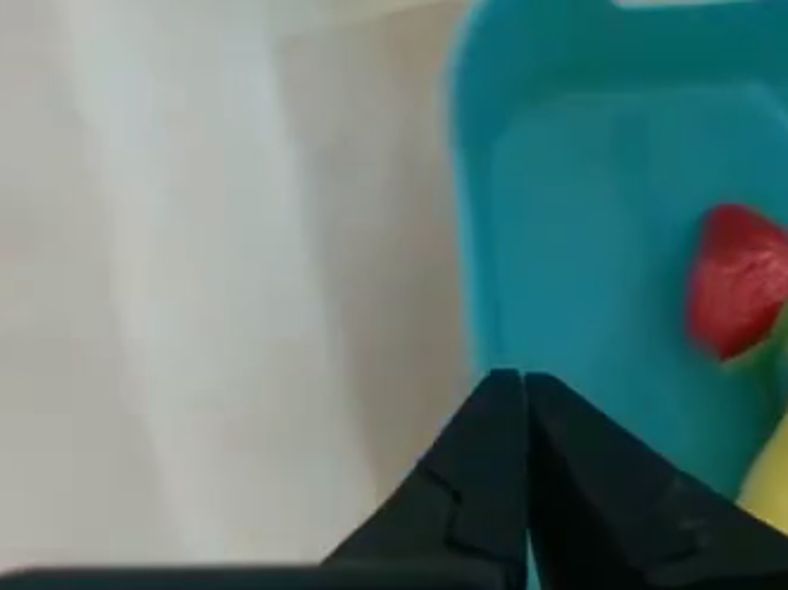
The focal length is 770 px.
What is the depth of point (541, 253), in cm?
17.2
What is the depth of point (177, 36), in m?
0.17
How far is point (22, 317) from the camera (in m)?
0.17
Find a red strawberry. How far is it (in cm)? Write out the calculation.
Position in the image: (763, 281)
Opposite edges: (728, 206), (775, 338)
Apparent span = sqrt((775 - 728)^2 + (338 - 206)^2) = 140 px
Physical span ≈ 3.0 cm
Depth = focal length * physical span / apparent span = 770 * 3.0 / 140 = 16.5 cm
